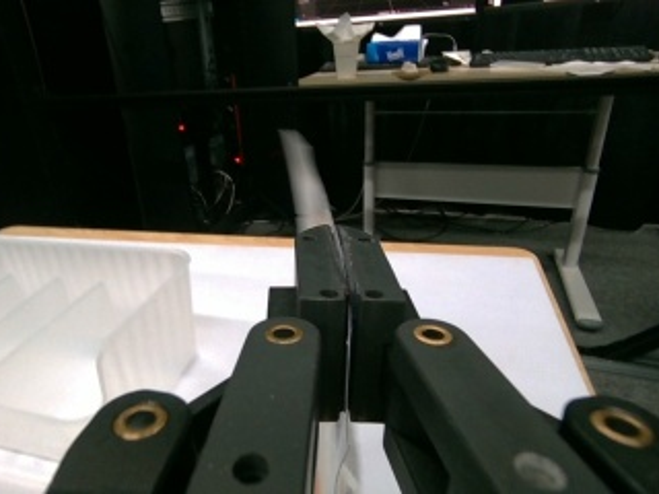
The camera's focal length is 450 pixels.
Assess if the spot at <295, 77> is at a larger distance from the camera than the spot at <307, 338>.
Yes.
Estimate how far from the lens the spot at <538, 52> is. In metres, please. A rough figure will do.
Roughly 1.3 m.
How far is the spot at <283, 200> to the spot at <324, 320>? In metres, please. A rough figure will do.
Roughly 1.9 m.
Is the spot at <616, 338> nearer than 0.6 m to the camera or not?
No.
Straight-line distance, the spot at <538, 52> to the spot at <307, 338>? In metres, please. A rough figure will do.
Roughly 1.5 m.
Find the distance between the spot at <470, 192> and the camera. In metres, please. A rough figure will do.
Roughly 1.7 m.
